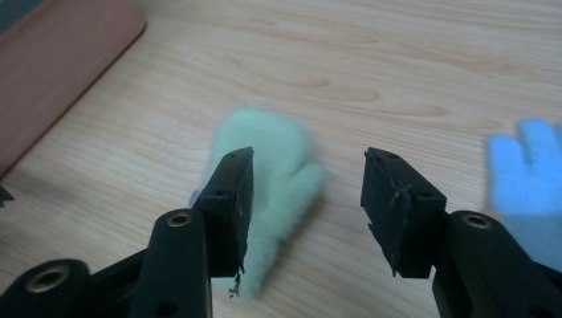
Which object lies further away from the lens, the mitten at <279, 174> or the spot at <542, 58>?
spot at <542, 58>

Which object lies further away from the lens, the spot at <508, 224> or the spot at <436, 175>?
spot at <436, 175>

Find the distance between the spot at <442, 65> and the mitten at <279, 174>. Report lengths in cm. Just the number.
17.2

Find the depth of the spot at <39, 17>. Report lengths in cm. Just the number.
20.4

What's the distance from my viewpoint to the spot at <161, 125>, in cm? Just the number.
23.2

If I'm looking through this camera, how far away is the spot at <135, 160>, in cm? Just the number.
21.7

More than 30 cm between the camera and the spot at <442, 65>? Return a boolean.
false

